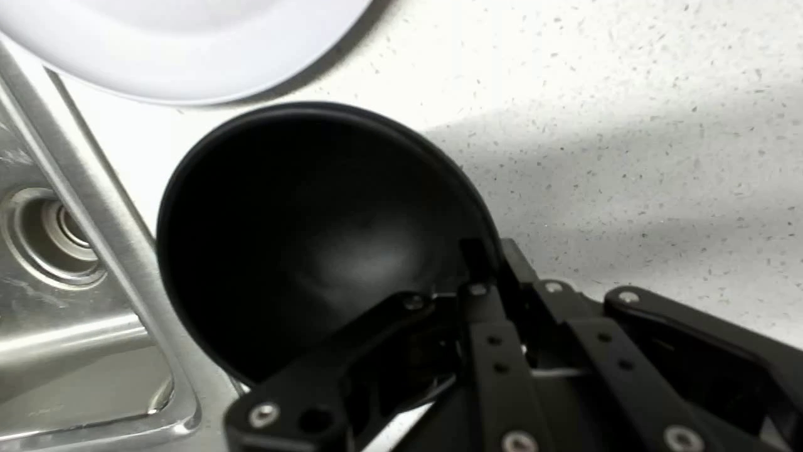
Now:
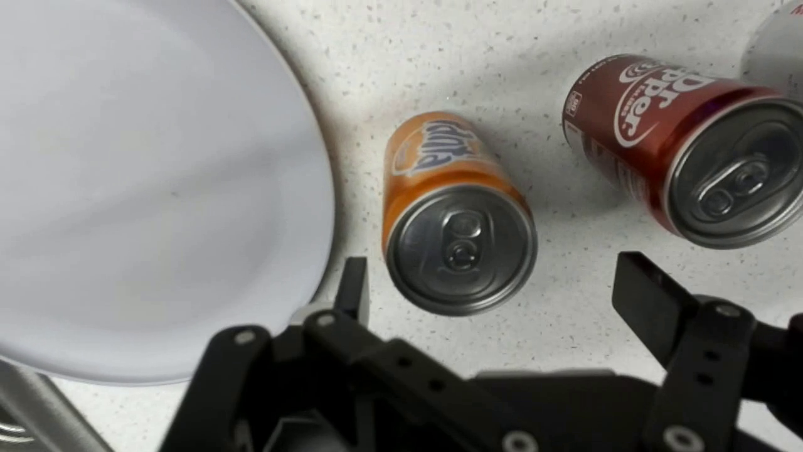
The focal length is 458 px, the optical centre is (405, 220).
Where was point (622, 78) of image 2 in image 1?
out of view
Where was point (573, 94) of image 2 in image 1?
out of view
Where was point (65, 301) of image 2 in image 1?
out of view
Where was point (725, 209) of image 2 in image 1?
out of view
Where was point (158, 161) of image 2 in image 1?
out of view
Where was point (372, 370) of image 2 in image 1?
on the gripper
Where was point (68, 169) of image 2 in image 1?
out of view
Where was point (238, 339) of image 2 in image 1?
on the gripper
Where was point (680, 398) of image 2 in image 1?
on the gripper
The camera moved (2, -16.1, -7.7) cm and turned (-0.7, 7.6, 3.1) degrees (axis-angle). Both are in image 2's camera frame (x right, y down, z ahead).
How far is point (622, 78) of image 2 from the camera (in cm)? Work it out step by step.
Same point in image 1: out of view, so can't triangulate
Depth by eye ≈ 19.9 cm
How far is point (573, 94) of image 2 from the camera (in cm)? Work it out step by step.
Same point in image 1: out of view, so can't triangulate
Depth by eye ≈ 23.2 cm
